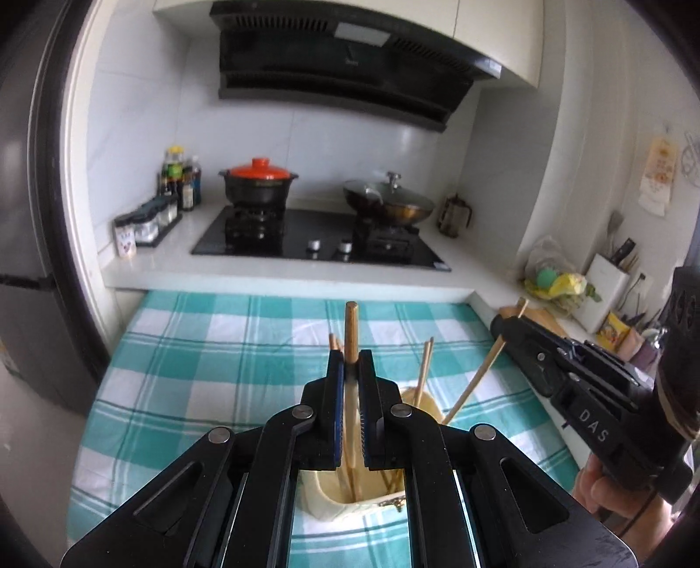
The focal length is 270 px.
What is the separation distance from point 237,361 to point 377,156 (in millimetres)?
955

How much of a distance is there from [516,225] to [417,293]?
492 mm

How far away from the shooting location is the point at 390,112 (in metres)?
0.854

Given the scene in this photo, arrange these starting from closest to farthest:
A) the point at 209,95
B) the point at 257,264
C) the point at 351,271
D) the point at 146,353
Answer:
the point at 146,353
the point at 257,264
the point at 351,271
the point at 209,95

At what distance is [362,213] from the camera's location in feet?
2.681

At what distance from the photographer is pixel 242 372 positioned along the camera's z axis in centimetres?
43.0

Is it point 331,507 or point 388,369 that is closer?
point 331,507

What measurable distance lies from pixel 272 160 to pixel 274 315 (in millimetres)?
706

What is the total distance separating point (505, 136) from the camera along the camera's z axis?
80.3 centimetres

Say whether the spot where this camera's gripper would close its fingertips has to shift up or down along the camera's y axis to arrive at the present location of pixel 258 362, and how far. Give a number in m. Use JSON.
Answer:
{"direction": "down", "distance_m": 0.097}

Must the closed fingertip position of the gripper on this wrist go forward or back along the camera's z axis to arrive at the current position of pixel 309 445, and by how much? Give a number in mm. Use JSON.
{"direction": "back", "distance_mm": 60}

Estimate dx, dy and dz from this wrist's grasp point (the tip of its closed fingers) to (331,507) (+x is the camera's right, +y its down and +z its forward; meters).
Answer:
(-0.015, 0.172, 0.064)

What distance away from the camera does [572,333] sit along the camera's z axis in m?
0.615

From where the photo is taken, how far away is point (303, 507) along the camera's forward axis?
0.260 m

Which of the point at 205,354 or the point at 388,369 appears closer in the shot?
the point at 205,354

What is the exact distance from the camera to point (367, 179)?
107.5 centimetres

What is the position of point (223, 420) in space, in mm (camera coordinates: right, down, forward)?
(-187, 198, 344)

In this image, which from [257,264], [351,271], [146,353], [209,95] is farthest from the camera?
[209,95]

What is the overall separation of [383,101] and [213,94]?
2.165ft

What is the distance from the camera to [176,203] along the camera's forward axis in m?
0.752

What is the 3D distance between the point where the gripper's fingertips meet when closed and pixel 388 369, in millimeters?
397

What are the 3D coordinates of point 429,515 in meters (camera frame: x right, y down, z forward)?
(0.018, 0.049, 0.041)

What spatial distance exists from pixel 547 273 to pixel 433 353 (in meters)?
0.525

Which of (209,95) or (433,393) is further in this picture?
(209,95)

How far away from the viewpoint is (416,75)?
0.705 meters

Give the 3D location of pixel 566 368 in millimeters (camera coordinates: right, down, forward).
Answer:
(114, 41, 102)

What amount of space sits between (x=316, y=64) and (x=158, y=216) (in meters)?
0.693
